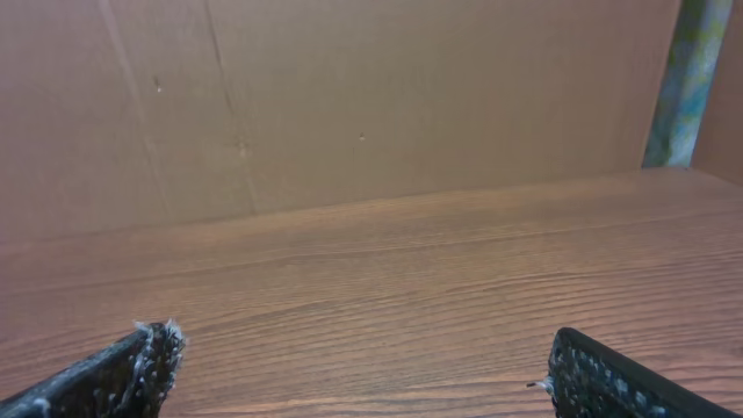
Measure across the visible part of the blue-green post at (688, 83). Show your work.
Real span ≈ 7.3 cm
Endpoints: (663, 77), (711, 89)
Apparent span = sqrt((711 - 663)^2 + (89 - 77)^2) = 49 px
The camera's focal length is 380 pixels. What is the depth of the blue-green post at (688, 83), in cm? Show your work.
Distance = focal length * real span / apparent span = 380 * 7.3 / 49 = 56.6 cm
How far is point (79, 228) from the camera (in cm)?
64.2
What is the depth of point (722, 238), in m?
0.435
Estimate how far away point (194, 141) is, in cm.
59.1
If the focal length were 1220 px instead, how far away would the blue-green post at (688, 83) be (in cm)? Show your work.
Distance = focal length * real span / apparent span = 1220 * 7.3 / 49 = 181.8 cm
